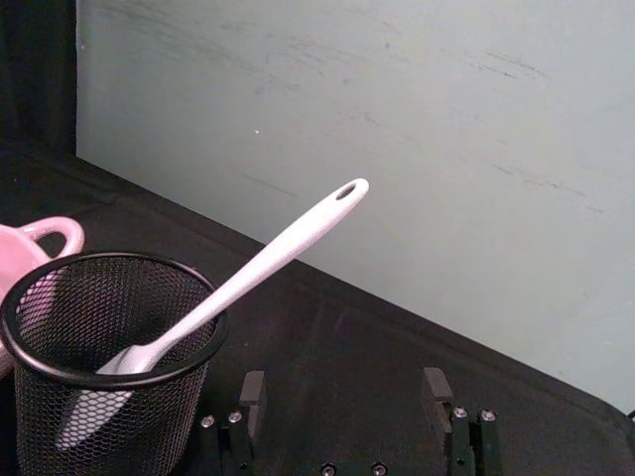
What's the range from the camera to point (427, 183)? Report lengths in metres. Approx. 0.669 m
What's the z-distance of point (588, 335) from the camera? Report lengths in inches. Approx. 26.5 in
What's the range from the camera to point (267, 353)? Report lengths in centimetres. Approx. 31.7 cm
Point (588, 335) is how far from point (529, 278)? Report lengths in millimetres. Approx. 146 mm
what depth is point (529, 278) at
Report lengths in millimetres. Approx. 671 mm
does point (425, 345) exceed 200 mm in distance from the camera Yes
